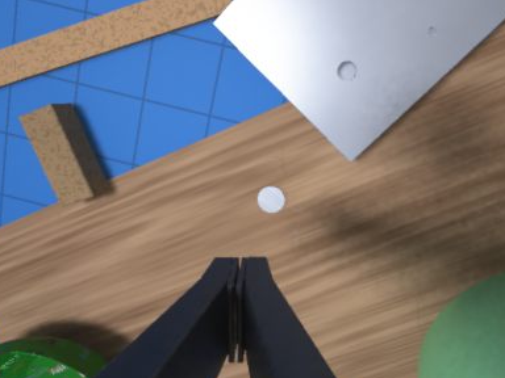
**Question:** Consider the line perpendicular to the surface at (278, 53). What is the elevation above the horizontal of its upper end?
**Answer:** 90 degrees

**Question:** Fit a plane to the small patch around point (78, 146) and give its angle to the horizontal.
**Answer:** 89 degrees

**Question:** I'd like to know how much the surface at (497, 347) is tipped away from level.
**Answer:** 86 degrees

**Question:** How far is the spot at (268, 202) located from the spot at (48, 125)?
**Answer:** 15.0 cm

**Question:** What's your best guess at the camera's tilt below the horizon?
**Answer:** 73 degrees

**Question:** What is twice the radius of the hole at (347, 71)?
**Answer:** 1.1 cm

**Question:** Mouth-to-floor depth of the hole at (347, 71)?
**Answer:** 0.7 cm

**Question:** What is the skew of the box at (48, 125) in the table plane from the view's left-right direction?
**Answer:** 69 degrees

